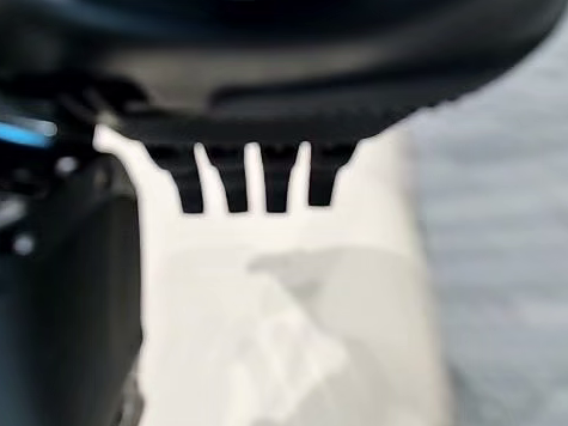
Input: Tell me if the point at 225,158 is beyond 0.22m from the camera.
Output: no
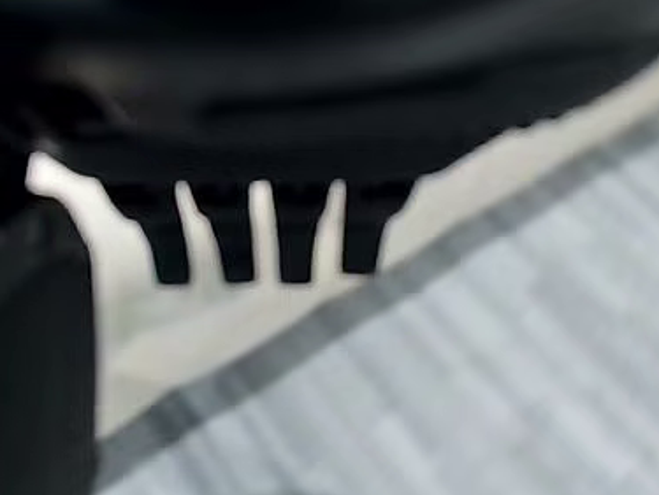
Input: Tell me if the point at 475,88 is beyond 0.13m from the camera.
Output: no
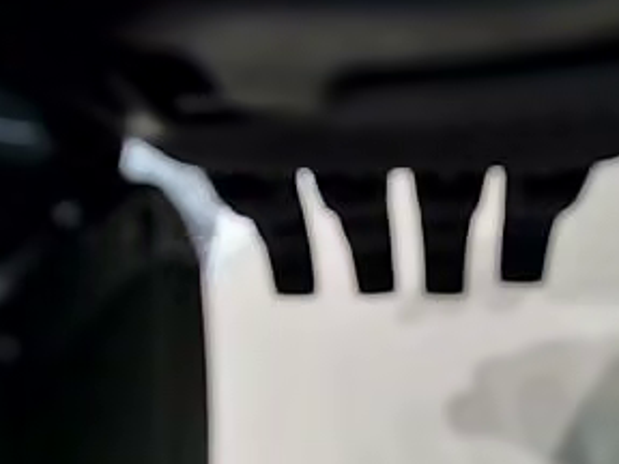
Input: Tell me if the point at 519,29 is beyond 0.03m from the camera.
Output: yes
